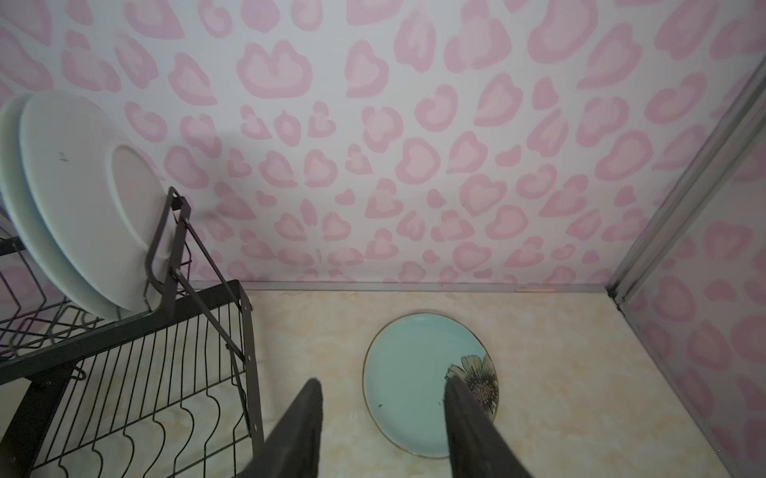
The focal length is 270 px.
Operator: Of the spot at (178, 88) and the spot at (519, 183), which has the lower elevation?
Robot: The spot at (519, 183)
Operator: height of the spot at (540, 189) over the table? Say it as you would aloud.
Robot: One hundred ninety-six millimetres
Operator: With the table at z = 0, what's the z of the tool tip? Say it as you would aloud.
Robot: Three hundred thirty millimetres
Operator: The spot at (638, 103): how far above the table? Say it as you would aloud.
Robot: Three hundred fifteen millimetres
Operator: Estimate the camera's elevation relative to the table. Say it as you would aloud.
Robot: Four hundred thirty millimetres
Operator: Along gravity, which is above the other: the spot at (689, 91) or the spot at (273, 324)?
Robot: The spot at (689, 91)
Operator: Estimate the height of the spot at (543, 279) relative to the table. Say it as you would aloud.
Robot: Zero millimetres
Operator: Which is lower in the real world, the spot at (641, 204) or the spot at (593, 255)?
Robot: The spot at (593, 255)
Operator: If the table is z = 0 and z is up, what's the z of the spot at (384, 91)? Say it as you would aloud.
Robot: Three hundred forty millimetres
